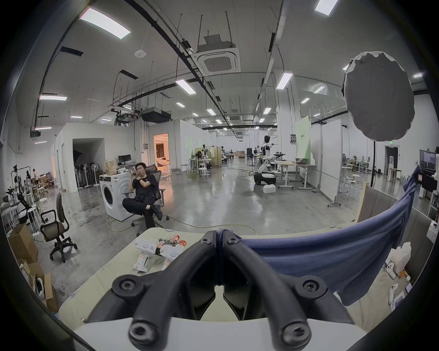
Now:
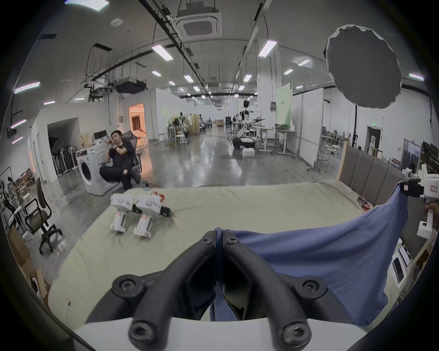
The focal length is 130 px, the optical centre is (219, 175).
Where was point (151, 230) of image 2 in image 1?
hidden
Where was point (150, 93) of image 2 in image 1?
[175, 124]
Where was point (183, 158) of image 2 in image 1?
[204, 192]
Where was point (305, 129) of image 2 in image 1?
[325, 162]
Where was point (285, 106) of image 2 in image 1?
[305, 140]
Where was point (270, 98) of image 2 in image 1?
[289, 131]
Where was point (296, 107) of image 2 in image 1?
[316, 141]
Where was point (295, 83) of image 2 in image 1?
[313, 111]
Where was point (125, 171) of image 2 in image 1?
[147, 206]
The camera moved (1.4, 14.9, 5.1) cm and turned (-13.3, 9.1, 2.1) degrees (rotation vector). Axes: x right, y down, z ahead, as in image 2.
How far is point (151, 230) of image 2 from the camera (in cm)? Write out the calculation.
In image 1: hidden, so can't triangulate
Depth by eye ≈ 56.2 cm
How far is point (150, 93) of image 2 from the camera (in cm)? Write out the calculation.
In image 1: (175, 124)
Lens distortion: too large to triangulate
Depth by eye ≈ 503.1 cm
